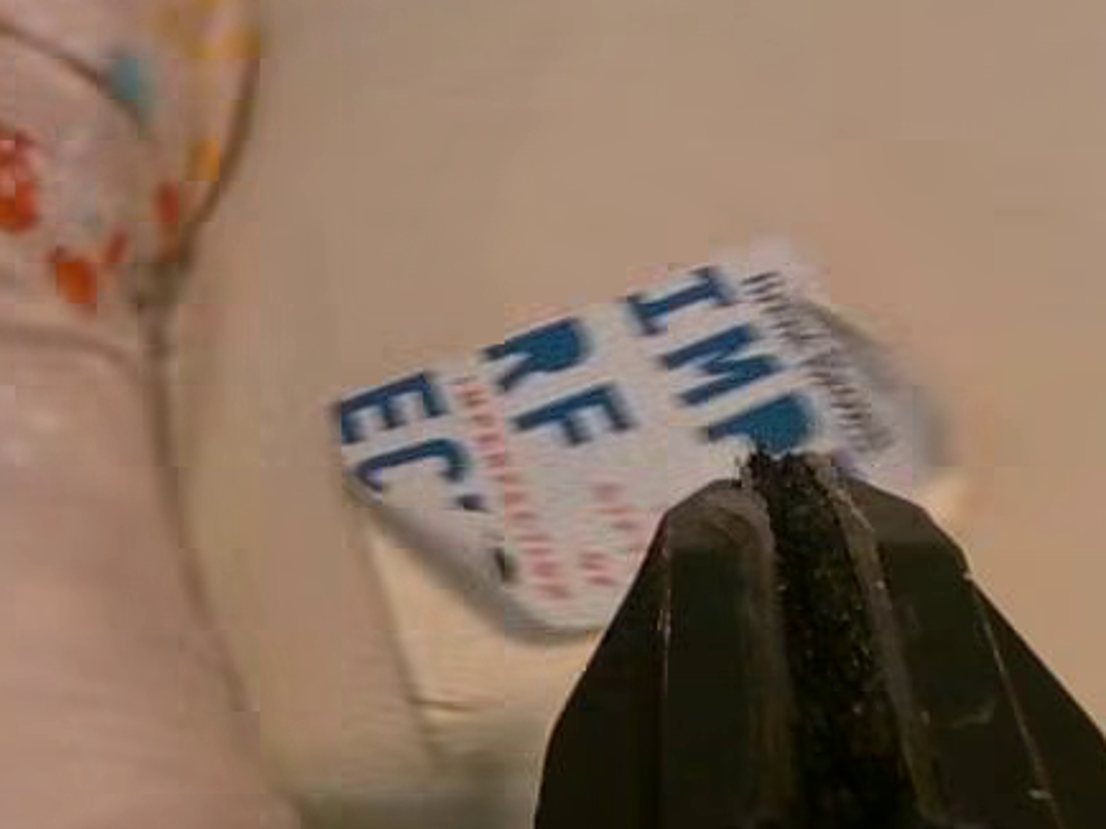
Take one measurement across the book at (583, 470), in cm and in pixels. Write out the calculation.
Actual size ~ 17.8 cm
Opposite edges: (395, 540), (885, 360)
Size in the image = sqrt((885 - 395)**2 + (540 - 360)**2) = 522 px
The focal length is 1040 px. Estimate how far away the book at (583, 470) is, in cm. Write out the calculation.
Depth = focal length * actual size / size in the image = 1040 * 17.8 / 522 = 35.5 cm
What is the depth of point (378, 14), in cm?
49.7
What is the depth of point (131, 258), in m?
0.348
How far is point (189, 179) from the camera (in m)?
0.398
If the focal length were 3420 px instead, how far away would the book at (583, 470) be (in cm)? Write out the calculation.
Depth = focal length * actual size / size in the image = 3420 * 17.8 / 522 = 116.6 cm
